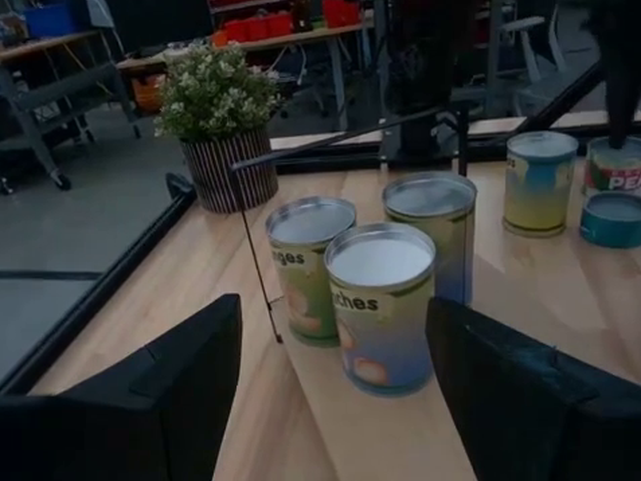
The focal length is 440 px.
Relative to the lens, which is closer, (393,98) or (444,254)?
(444,254)

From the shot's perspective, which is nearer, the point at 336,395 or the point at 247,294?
the point at 336,395

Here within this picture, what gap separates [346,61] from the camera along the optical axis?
129.68 inches

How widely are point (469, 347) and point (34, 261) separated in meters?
2.888

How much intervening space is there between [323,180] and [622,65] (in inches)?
19.09

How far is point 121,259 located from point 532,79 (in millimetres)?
3283

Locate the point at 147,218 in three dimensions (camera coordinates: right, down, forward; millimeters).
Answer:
(-1082, -138, 2670)

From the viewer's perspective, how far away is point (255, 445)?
0.329 metres

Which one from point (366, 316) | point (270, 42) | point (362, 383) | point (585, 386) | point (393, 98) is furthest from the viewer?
point (270, 42)

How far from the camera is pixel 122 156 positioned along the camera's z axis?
375.6 cm

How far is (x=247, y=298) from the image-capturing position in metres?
0.480

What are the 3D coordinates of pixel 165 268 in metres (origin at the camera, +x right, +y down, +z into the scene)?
(-0.202, 0.036, 0.560)

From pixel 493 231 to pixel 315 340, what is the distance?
0.289 meters

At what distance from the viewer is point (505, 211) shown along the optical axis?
1.649 feet

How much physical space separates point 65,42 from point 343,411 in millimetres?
4077

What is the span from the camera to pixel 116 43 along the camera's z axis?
3.603m

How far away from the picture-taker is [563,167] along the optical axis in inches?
17.95

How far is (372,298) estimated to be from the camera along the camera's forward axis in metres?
0.253

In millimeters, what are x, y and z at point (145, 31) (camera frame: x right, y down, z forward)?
(-1402, -1674, 3427)

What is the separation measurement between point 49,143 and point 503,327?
444.1cm

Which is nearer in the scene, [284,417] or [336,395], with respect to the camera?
[336,395]

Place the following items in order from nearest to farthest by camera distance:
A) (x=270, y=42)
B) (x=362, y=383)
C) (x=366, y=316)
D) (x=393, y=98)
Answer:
(x=366, y=316) → (x=362, y=383) → (x=393, y=98) → (x=270, y=42)

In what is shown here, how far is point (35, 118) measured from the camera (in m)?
3.382
